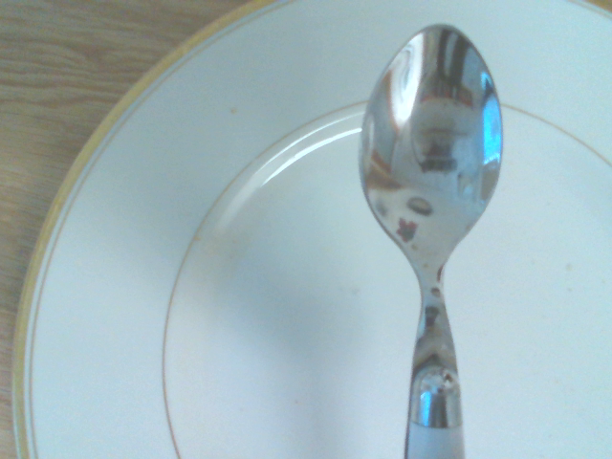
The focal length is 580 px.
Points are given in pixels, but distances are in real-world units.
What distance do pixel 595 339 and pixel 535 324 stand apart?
0.018 m

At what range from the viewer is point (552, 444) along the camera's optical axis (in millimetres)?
172

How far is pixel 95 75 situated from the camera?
0.190 meters

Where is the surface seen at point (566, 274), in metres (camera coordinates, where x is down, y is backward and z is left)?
(0.015, -0.178, -0.079)

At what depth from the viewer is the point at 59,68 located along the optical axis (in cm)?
19.0

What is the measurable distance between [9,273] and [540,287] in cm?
16.3

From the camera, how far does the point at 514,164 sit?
182 millimetres

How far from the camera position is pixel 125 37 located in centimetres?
19.1

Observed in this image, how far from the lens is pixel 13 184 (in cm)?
18.4

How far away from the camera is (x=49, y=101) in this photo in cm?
18.8

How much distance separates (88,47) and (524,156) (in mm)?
144

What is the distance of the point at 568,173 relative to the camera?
0.181m

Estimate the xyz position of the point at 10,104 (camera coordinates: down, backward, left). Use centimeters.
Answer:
(-3.8, -18.8, 9.6)
